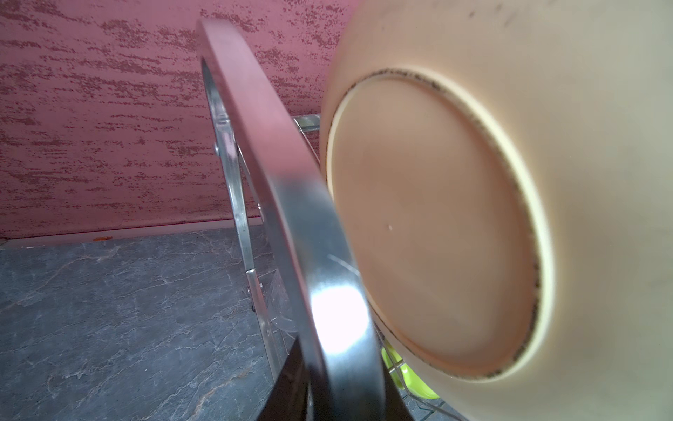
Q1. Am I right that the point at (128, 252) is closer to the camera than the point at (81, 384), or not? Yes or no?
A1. No.

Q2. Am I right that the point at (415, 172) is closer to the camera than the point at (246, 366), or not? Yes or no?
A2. Yes.

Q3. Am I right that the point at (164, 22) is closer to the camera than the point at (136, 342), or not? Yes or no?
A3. Yes.

